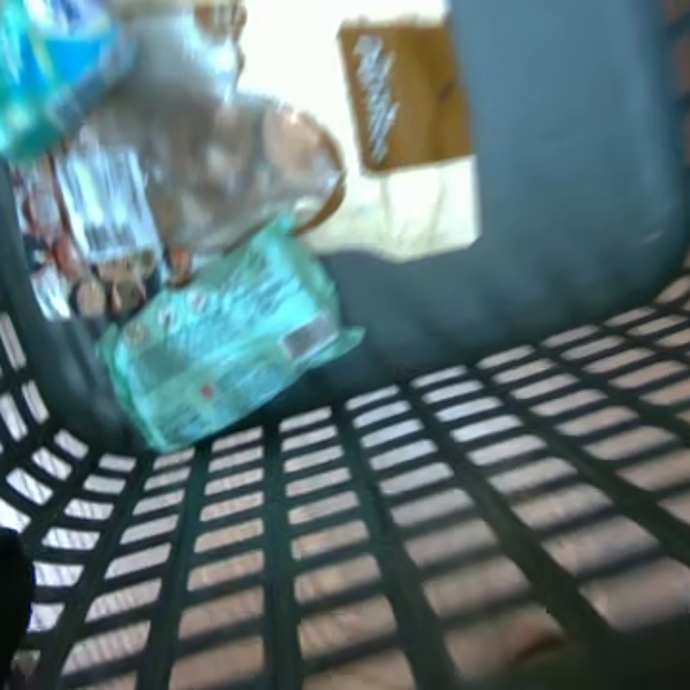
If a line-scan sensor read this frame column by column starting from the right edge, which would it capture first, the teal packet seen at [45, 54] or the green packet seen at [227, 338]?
The green packet
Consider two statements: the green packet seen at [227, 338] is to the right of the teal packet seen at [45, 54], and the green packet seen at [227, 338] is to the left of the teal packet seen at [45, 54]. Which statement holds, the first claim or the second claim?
The first claim
